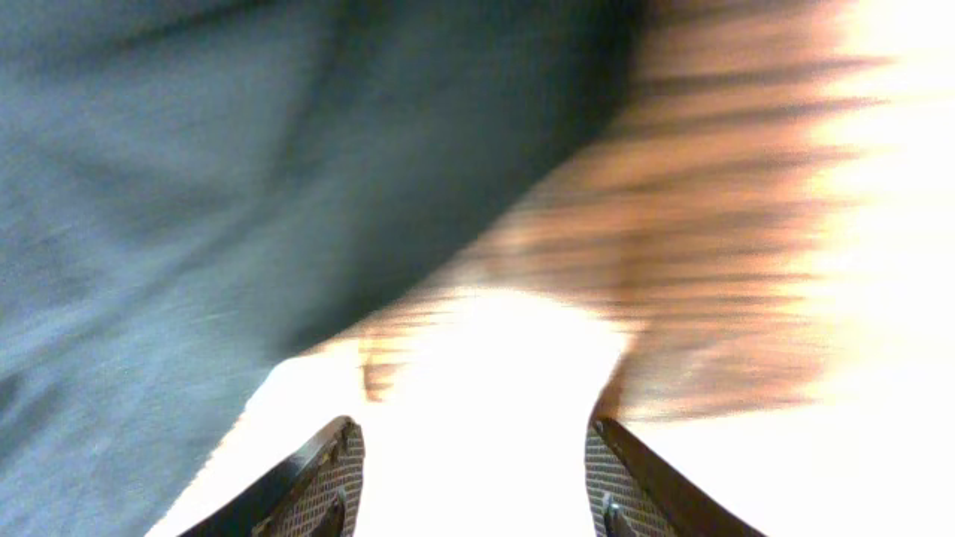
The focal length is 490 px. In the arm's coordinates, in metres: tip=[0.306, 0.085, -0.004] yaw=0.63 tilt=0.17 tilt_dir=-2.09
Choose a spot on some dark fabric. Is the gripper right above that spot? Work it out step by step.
Dark fabric: pixel (266, 149)
Spot straight below the gripper: (477, 417)
Error right in the image ≈ -0.036 m
Error up in the image ≈ 0.054 m
Image right, in the arm's axes = (cos(yaw), sin(yaw)) = (cos(0.63), sin(0.63)) = (0.808, 0.589)
Image up, in the arm's axes = (-sin(yaw), cos(yaw)) = (-0.589, 0.808)
Move = error right × image right + error up × image up = -0.036 × (0.808, 0.589) + 0.054 × (-0.589, 0.808) = (-0.061, 0.022) m
Goal = tip + move = (0.306, 0.085) + (-0.061, 0.022) = (0.245, 0.107) m
Length of the move = √((-0.061)² + 0.022²) = 0.065 m
Lined up (within 0.02 m)? 0.065 ≥ 0.02, so no
